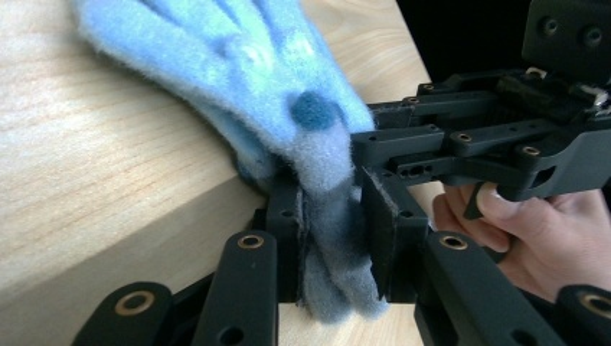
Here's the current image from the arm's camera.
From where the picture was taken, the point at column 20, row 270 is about 55 mm away.
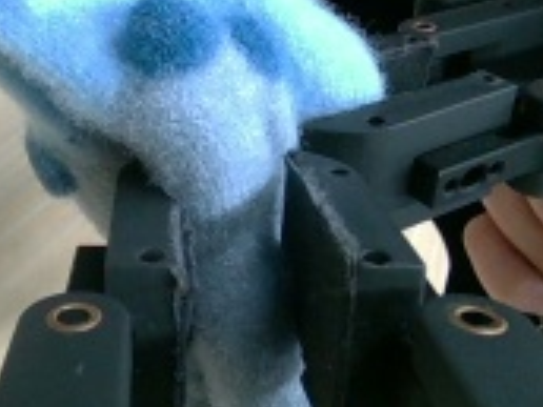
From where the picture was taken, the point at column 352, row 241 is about 76 mm away.
